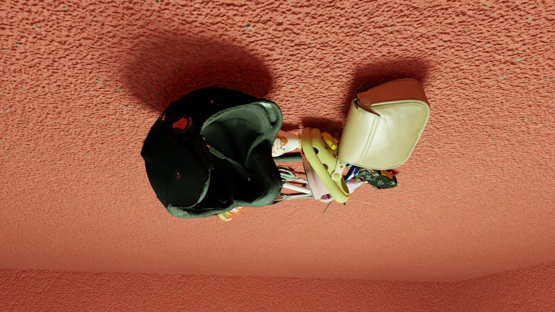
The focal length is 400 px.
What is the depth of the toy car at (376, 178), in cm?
109.0
